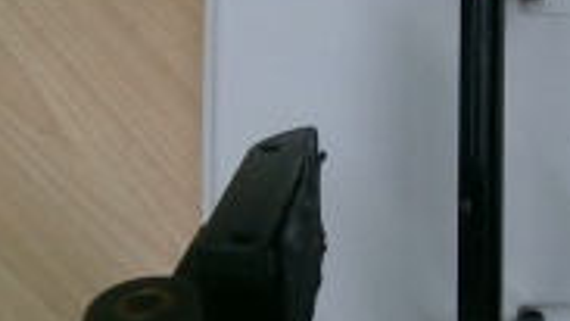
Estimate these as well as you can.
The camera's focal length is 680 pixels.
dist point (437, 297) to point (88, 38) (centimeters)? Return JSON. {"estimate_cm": 12.9}
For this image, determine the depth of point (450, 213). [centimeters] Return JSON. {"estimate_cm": 18.4}
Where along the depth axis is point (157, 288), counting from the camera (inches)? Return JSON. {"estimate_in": 2.9}
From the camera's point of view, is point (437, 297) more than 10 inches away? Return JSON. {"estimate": false}
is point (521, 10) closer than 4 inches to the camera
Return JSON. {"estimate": false}
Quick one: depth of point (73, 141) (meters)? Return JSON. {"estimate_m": 0.218}
